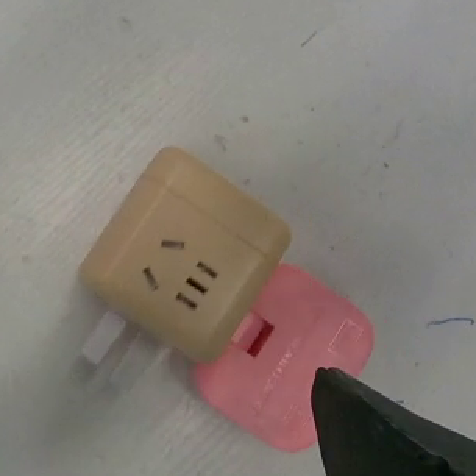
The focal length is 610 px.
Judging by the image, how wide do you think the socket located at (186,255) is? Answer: 0.055 m.
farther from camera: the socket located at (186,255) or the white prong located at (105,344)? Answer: The white prong.
